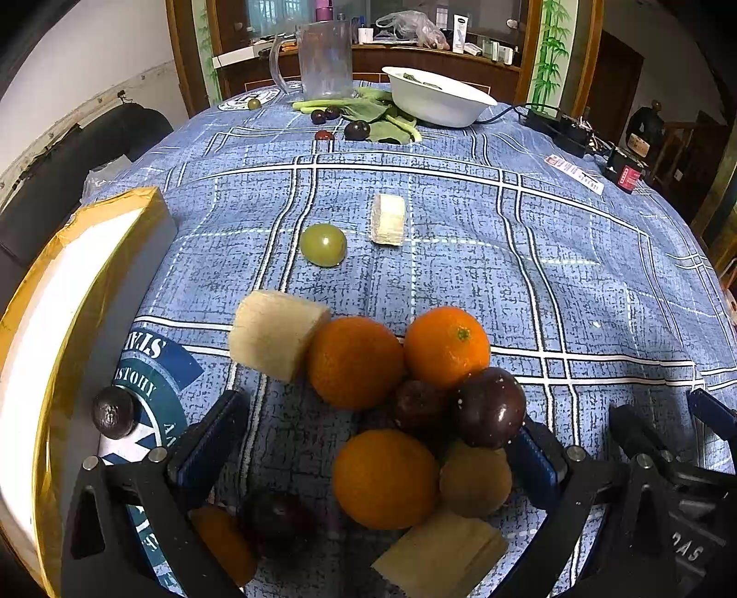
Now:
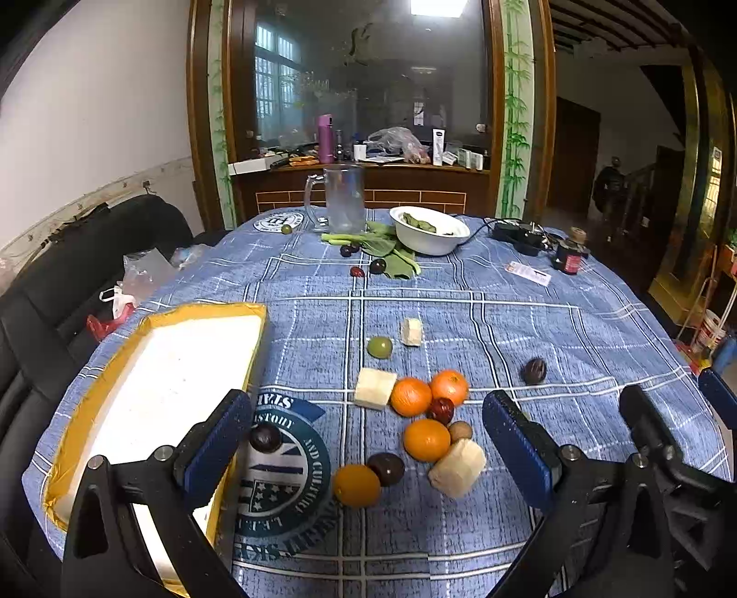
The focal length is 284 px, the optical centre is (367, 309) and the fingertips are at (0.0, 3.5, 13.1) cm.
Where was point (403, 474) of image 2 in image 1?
[313, 544]
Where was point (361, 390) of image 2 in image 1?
[240, 334]
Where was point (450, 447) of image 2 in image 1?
[433, 514]
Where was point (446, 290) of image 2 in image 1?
[459, 161]
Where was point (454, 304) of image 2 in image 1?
[472, 185]
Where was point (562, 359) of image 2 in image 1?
[636, 311]
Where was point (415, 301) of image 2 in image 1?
[404, 173]
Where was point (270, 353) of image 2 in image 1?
[163, 260]
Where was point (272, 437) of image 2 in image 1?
[118, 411]
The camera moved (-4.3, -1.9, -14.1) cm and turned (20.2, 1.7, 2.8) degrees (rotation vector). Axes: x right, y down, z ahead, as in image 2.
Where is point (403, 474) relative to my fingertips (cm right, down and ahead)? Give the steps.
Same point in image 1: (313, 544)
Lens distortion: too large to triangulate
Estimated depth ≈ 17.8 cm
Right of the camera ≈ 2.6 cm
Down from the camera ≈ 11.9 cm
From the fingertips = (right, down, depth) - fingertips = (2.6, 11.9, 17.8) - (0.0, 3.5, 13.1) = (2.6, 8.4, 4.7) cm
Between the fingers? no
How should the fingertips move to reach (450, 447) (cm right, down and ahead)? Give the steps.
Same point in image 1: (433, 514)
Lens distortion: noticeable, but triangulation still works here
With the camera's turn undone = (433, 514) rotated by (-20.2, -1.7, -2.8) degrees = (469, 721)
Parallax in y = 721 - 447 = 274 px
Pixels from centre = 721 - 309 = 412 px
Depth = (focal length × move down - pixels from centre × move ahead) / parallax = (284 × (-1.9) - 412 × (-14.1)) / 274 = (-539.6 - (-5809.2)) / 274 = 5269.6 / 274 = 19.2 cm
Right of the camera ≈ 6.4 cm
Down from the camera ≈ 10.5 cm
From the fingertips = (right, down, depth) - fingertips = (6.4, 10.5, 19.2) - (0.0, 3.5, 13.1) = (6.4, 7.0, 6.1) cm
Between the fingers? no
